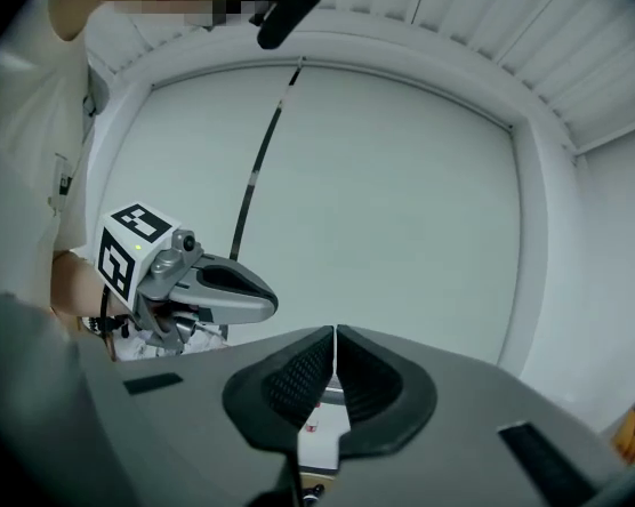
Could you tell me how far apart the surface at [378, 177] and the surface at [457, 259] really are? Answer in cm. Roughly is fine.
The real-world distance between the surface at [378, 177] and the surface at [457, 259] is approximately 64 cm.
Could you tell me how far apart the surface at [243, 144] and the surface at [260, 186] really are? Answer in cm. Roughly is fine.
The real-world distance between the surface at [243, 144] and the surface at [260, 186] is approximately 32 cm.
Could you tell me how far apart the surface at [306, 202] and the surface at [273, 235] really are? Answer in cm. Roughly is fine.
The real-world distance between the surface at [306, 202] and the surface at [273, 235] is approximately 24 cm.
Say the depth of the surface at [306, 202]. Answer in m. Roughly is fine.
The camera is separated from the surface at [306, 202] by 0.86 m.
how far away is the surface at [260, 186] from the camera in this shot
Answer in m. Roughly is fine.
Relative to the camera, the surface at [260, 186] sits at a depth of 0.88 m.
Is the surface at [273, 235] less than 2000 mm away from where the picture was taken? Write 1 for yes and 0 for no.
1
